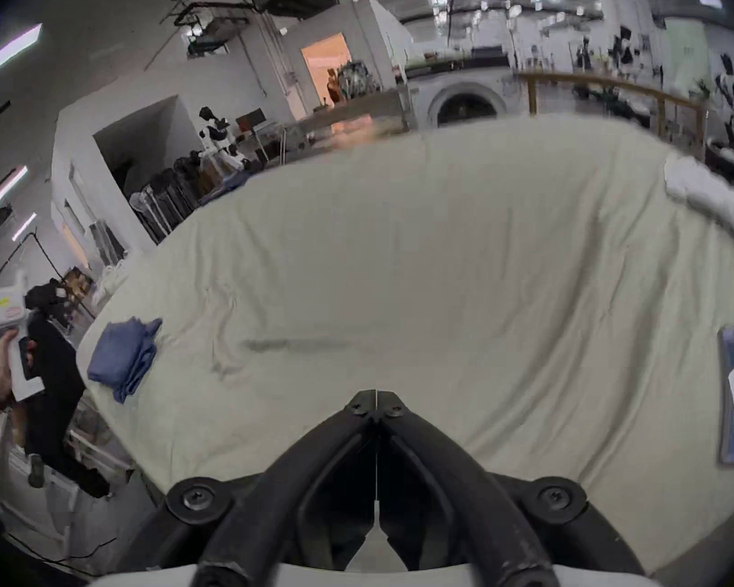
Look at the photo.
> how far past pixel <376, 225> is pixel <240, 170>, depth-wise
Use m. No need to be exact. Use a full sentence.
Pixel <240, 170> is farther from the camera than pixel <376, 225> by 2.9 m.
> camera to pixel <309, 89> distance pls
Use m. No need to be exact. Tell me briefly.
Looking through the camera, pixel <309, 89> is about 4.9 m away.
> Is the camera more than 0.37 m away from pixel <236, 477>? Reply YES or NO.
NO
> Which is nearer in depth, pixel <288, 115> or pixel <525, 208>? Use a full sentence.
Between pixel <288, 115> and pixel <525, 208>, the one more in the foreground is pixel <525, 208>.
> Camera-to-pixel <188, 142> range, in m? No need to be exact. Use a full sentence.
The distance from the camera to pixel <188, 142> comes out to 3.8 m.
> how far away is pixel <188, 142> from pixel <525, 208>
Use m. No need to be exact. Use a full sentence.
The actual distance between pixel <525, 208> and pixel <188, 142> is close to 5.9 m.
> how far is it pixel <240, 170> to pixel <309, 89>
Use m. No need to be exact. Tell me briefly.
The estimated distance from pixel <309, 89> to pixel <240, 170> is 3.6 m.
